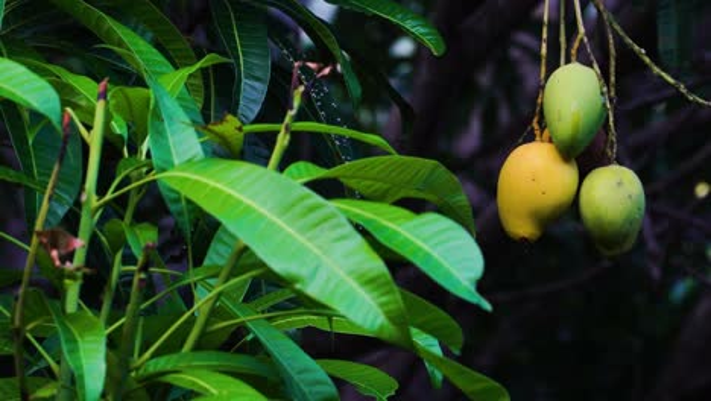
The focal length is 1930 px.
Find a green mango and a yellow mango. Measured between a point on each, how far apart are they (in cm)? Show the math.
Green mango: pixel (573, 108), depth ≈ 179.1 cm
Yellow mango: pixel (534, 189), depth ≈ 180.6 cm
Gap across the image ≈ 8.3 cm
Depth gap = 180.6 - 179.1 = 1.5 cm
Total distance = √(gap across the image² + depth gap²) = √(8.3² + 1.5²) = 8.4 cm
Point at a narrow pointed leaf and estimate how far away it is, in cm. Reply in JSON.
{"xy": [297, 239], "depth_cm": 145.3}
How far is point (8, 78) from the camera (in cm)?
157.3
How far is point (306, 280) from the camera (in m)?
1.434
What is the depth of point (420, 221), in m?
1.513
